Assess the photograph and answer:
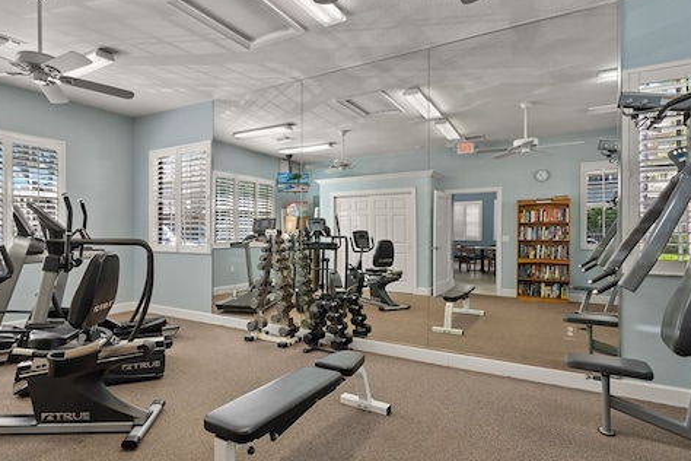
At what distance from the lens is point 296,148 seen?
5.11 meters

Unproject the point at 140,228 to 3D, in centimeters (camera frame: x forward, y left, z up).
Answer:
(613, 336, 3)

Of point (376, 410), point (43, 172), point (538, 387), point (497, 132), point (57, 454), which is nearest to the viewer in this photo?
point (57, 454)

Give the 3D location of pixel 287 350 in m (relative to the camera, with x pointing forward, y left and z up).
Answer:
(4.30, 0.66, -1.34)

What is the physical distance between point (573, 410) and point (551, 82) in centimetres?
278

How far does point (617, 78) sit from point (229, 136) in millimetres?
4356

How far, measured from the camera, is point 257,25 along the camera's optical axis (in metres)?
3.60

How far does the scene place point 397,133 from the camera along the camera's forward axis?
15.2 feet

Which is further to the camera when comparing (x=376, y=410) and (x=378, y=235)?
(x=378, y=235)

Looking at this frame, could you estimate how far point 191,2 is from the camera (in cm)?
319

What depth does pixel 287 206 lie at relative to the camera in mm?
5112

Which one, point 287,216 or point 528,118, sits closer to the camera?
point 528,118

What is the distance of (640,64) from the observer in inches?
136

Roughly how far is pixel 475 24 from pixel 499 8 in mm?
268

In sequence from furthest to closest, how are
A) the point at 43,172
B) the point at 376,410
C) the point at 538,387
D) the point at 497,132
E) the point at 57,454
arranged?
1. the point at 43,172
2. the point at 497,132
3. the point at 538,387
4. the point at 376,410
5. the point at 57,454

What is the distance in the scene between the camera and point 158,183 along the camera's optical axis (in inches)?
235

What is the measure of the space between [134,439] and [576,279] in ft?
12.2

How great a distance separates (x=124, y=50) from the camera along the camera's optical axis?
3968 millimetres

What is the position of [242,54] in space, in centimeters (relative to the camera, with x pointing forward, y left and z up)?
(415, 110, 184)

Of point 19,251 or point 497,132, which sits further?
point 497,132

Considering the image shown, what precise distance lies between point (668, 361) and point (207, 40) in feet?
15.8

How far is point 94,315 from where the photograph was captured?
2.32m

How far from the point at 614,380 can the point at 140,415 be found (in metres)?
3.73
